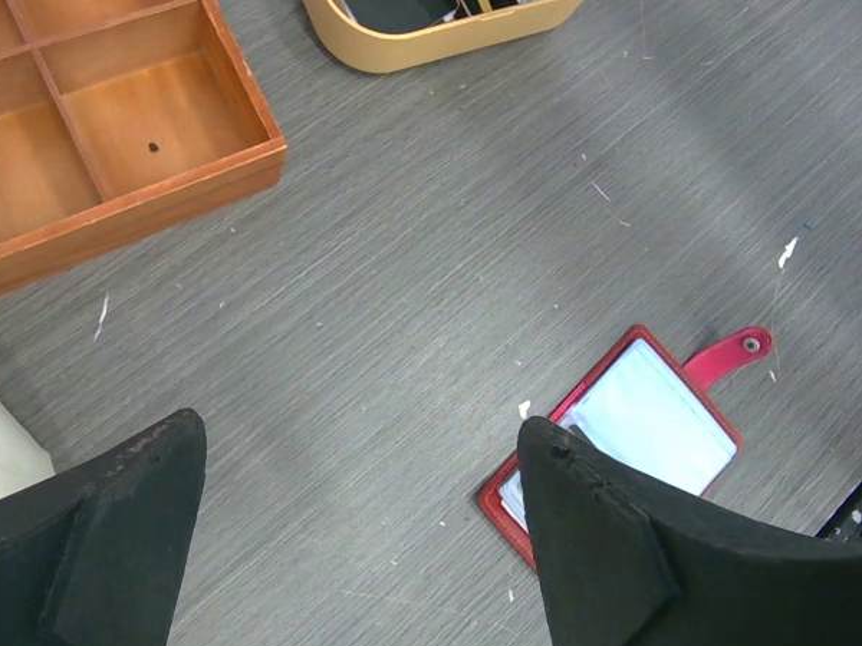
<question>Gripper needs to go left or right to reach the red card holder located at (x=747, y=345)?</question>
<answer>right</answer>
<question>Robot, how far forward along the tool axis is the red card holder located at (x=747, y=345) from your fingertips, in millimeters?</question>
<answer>164</answer>
